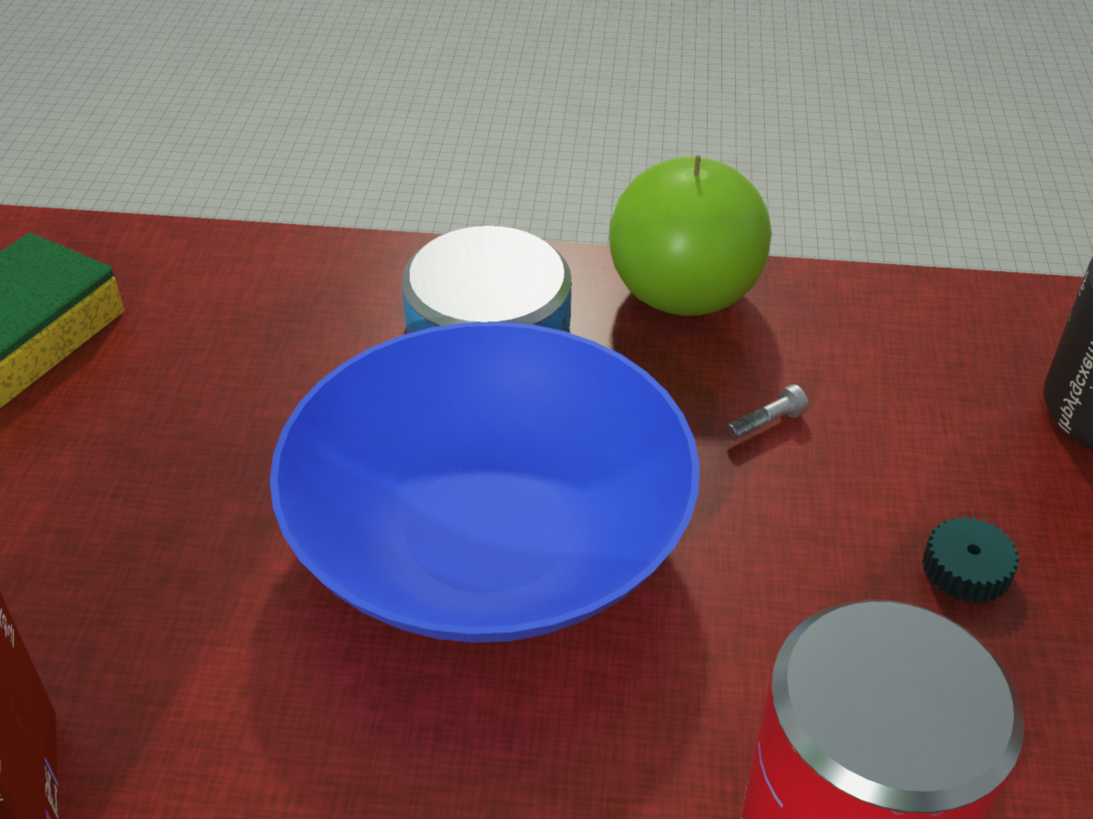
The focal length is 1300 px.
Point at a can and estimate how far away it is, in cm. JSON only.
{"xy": [486, 280], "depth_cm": 64.4}
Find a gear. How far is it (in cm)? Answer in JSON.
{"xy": [970, 560], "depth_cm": 54.6}
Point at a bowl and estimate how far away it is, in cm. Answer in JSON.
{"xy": [485, 480], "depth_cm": 58.9}
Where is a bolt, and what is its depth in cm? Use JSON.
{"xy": [785, 404], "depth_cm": 61.7}
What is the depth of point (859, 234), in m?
2.21
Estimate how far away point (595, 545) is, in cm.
56.1
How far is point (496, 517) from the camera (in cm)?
57.3
